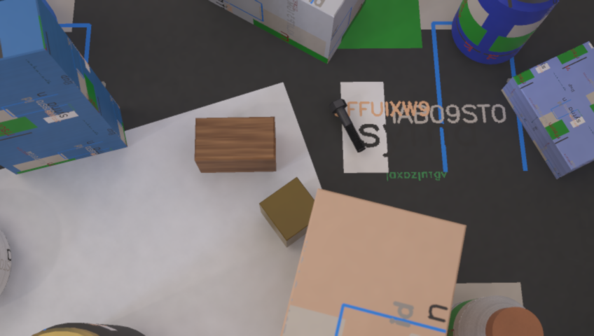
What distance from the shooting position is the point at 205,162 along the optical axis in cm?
45.2

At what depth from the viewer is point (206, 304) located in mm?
453

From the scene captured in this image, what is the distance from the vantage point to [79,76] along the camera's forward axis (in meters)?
0.381

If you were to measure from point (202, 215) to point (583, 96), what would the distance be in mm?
313

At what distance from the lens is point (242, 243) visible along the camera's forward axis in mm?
466

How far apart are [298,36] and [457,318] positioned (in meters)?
0.250

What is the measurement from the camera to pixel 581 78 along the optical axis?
18.78 inches

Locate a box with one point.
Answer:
(558, 108)

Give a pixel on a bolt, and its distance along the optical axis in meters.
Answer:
(347,123), 0.484 meters

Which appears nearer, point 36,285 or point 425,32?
point 36,285

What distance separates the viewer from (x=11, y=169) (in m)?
0.465

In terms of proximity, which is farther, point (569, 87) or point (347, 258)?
point (569, 87)

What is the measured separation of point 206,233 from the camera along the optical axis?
467 mm

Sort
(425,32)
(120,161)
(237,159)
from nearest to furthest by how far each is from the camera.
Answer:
(237,159), (120,161), (425,32)

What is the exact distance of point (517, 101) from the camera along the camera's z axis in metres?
0.487

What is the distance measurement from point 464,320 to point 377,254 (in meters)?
0.147

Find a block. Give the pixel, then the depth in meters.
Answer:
[235,144], 0.448 meters

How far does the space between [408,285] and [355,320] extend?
0.028 meters

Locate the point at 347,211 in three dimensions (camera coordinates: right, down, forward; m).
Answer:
(0.023, 0.020, 0.275)

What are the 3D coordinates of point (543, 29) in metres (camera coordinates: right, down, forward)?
(0.213, -0.119, 0.520)
